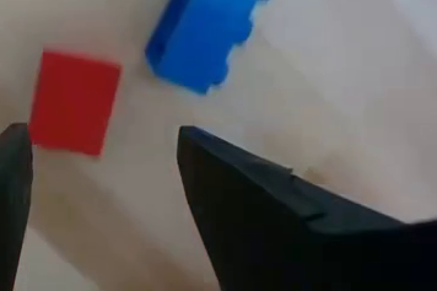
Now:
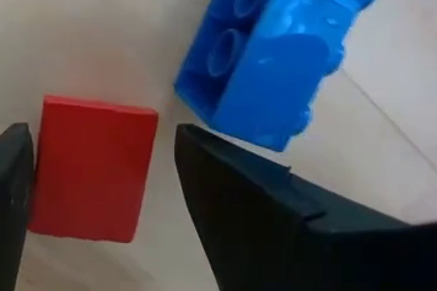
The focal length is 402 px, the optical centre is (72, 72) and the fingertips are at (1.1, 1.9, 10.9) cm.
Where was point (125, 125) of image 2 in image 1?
[99, 70]
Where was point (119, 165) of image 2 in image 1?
[93, 101]
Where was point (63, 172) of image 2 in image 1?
[55, 100]
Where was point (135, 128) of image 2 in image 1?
[106, 72]
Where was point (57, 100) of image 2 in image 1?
[54, 50]
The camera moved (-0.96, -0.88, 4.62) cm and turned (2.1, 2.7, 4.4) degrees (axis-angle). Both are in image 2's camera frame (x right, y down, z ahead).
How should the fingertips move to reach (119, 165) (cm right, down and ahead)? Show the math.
Same point in image 1: (93, 101)
Lens distortion: small
Without the rotation = (93, 101) rotated by (-2.1, -2.7, -4.4) degrees = (77, 115)
Disparity in y = 115 - 165 = -50 px
Pixels from centre = 115 - 72 = 43 px
Depth = (focal length * move down - pixels from centre * move ahead) / disparity = (402 * (-0.88) - 43 * 4.62) / (-50) = (-353.76 - 198.66) / (-50) = -552.42 / (-50) = 11.0 cm
Right of the camera = (x - centre x) * depth / focal length = (119 - 72) * 11.0 / 402 = 1.3 cm
Down from the camera = (y - centre y) * depth / focal length = (165 - 72) * 11.0 / 402 = 2.5 cm
Offset = (right, down, depth) - fingertips = (1.3, 2.5, 11.0) - (1.1, 1.9, 10.9) = (0.2, 0.6, 0.1) cm
Between the fingers? yes
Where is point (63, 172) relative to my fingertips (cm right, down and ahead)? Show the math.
Same point in image 1: (55, 100)
Lens distortion: small
Without the rotation = (55, 100) rotated by (-2.1, -2.7, -4.4) degrees = (39, 117)
Disparity in y = 117 - 172 = -55 px
Pixels from centre = 117 - 72 = 45 px
Depth = (focal length * move down - pixels from centre * move ahead) / disparity = (402 * (-0.88) - 45 * 4.62) / (-55) = (-353.76 - 207.9) / (-55) = -561.66 / (-55) = 10.2 cm
Right of the camera = (x - centre x) * depth / focal length = (63 - 72) * 10.2 / 402 = -0.2 cm
Down from the camera = (y - centre y) * depth / focal length = (172 - 72) * 10.2 / 402 = 2.5 cm
Offset = (right, down, depth) - fingertips = (-0.2, 2.5, 10.2) - (1.1, 1.9, 10.9) = (-1.3, 0.6, -0.7) cm
Between the fingers? yes
